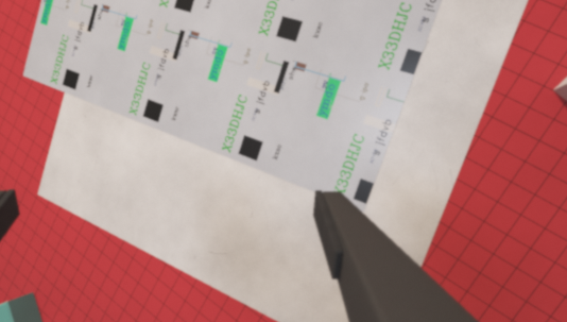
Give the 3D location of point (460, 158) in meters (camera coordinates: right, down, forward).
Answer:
(0.099, -0.001, 0.284)

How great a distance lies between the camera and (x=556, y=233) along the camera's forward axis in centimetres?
27.1

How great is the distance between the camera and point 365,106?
0.978 ft

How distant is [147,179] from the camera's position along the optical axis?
0.349m

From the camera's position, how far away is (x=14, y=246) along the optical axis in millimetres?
393

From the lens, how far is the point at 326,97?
1.002 feet

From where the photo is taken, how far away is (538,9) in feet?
0.883

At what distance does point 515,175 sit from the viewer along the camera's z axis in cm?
27.6

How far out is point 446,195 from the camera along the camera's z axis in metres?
0.287

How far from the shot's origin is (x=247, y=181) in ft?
1.064

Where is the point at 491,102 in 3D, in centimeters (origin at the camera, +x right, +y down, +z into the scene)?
(11.4, -3.3, 27.8)

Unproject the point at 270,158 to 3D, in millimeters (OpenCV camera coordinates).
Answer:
(-9, -2, 318)
